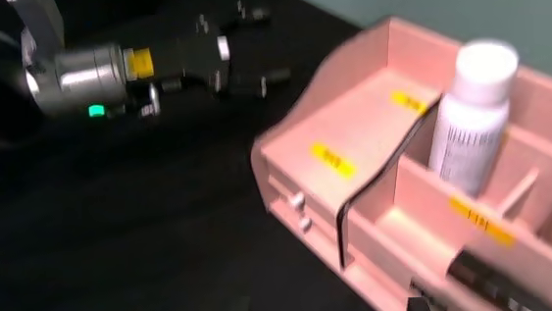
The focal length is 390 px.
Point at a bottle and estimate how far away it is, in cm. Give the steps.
Pixel: (474, 111)
Edge pixels: (451, 183), (495, 40)
Size in the image = sqrt((495 - 451)**2 + (183 - 40)**2) = 150 px
True size ~ 9.8 cm
Distance = focal length * true size / size in the image = 390 * 9.8 / 150 = 25.5 cm
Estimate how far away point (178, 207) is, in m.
0.426
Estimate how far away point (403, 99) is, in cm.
37.7
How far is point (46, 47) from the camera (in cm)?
30.0
